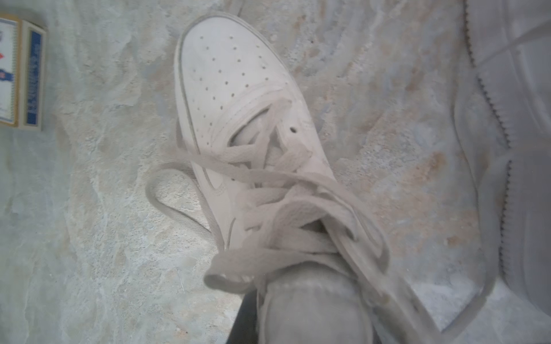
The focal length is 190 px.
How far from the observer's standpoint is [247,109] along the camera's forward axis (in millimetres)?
112

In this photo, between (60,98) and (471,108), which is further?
(60,98)

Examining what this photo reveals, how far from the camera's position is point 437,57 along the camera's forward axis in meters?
0.139

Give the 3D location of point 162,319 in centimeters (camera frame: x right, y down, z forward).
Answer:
(-10.7, 13.2, 19.6)

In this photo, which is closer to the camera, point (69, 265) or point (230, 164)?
point (230, 164)

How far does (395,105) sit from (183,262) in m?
0.222

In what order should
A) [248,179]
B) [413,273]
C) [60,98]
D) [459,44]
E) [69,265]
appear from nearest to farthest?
[248,179] → [459,44] → [413,273] → [60,98] → [69,265]

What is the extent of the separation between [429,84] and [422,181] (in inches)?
2.68

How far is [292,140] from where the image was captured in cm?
10.5

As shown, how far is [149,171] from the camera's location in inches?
7.04

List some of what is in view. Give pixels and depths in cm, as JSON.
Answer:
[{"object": "sneaker", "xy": [238, 89], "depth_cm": 11.7}]

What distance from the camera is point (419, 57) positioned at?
0.141 meters

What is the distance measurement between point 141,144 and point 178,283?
12.9cm

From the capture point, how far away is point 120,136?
0.584 ft

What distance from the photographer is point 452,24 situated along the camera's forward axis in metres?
0.136

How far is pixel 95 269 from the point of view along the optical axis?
200mm

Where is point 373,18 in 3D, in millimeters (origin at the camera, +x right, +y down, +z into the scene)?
(78, -112, 141)

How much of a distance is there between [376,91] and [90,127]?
0.252 m
